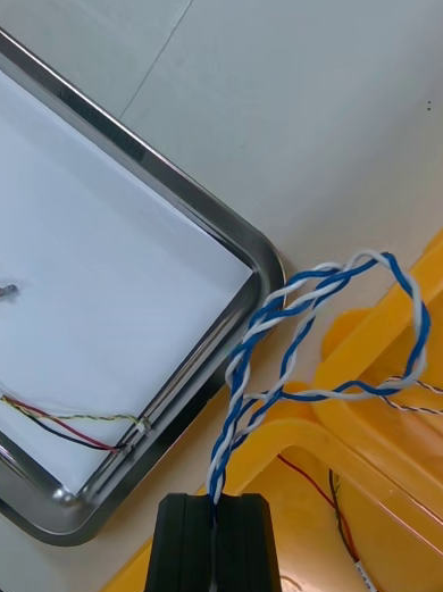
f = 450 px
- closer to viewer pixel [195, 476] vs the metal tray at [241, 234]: The metal tray at [241, 234]
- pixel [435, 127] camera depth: 0.241 metres
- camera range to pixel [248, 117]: 0.255 metres
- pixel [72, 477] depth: 0.323 metres
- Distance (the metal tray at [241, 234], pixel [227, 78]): 0.093 metres
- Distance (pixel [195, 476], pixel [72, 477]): 0.092 metres
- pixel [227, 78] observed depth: 0.253 metres
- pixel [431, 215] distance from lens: 0.251 metres
